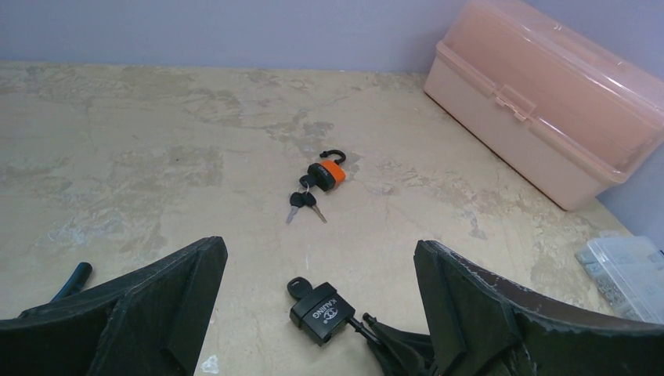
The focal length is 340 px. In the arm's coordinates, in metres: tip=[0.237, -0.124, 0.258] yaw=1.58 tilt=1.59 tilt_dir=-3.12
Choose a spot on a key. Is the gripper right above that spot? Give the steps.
Key: at (310, 200)
Spot straight below the gripper: below the picture
Gap right in the picture ~ 0.028 m
Gap up in the picture ~ 0.236 m
Picture right, in the arm's axes = (cos(yaw), sin(yaw)) = (cos(1.58), sin(1.58)) = (-0.009, 1.000)
Picture up, in the arm's axes = (-sin(yaw), cos(yaw)) = (-1.000, -0.009)
Move = gap right * picture right + gap up * picture up = 0.028 * (-0.009, 1.000) + 0.236 * (-1.000, -0.009) = (-0.236, 0.026) m
Goal = tip + move = (0.237, -0.124) + (-0.236, 0.026) = (0.001, -0.098) m
Distance to move = sqrt((-0.236)**2 + 0.026**2) = 0.237 m
Lined up (within 0.02 m)? 0.237 >= 0.02, so no
